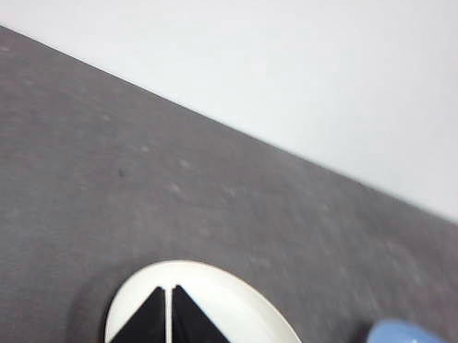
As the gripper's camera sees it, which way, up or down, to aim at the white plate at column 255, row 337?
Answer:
Down.
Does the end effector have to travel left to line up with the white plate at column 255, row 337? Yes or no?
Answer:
No.
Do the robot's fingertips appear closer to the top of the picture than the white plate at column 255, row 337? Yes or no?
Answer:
Yes.
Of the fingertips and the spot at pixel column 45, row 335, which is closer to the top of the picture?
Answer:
The fingertips.
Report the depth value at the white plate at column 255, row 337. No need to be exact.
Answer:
Approximately 41 cm.
